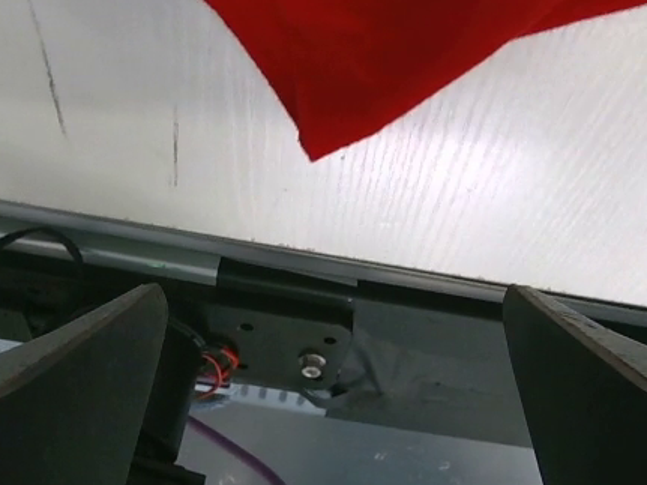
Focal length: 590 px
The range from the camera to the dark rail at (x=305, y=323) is 28.5 centimetres.
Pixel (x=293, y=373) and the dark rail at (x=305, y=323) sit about 4.9 centimetres from each other.
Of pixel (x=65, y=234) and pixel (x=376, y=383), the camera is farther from pixel (x=376, y=383).
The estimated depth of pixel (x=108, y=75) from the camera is 19.2 centimetres.
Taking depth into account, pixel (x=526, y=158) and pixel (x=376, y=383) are 17.0 centimetres apart.
